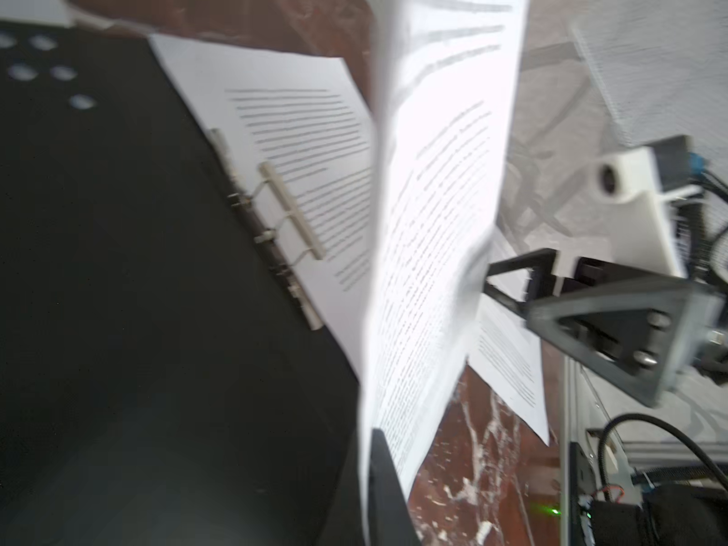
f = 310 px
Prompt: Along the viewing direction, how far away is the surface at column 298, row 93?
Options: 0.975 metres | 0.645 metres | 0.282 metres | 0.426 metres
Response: 0.282 metres

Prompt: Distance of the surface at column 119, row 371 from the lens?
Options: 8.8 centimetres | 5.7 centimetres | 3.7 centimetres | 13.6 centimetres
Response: 13.6 centimetres

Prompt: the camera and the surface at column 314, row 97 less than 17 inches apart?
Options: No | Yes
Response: Yes

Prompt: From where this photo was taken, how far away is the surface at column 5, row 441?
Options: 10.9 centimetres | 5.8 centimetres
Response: 10.9 centimetres

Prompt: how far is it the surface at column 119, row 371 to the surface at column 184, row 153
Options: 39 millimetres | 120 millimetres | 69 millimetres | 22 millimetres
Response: 120 millimetres

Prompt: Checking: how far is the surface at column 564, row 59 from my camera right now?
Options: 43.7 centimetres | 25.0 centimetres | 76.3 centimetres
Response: 43.7 centimetres

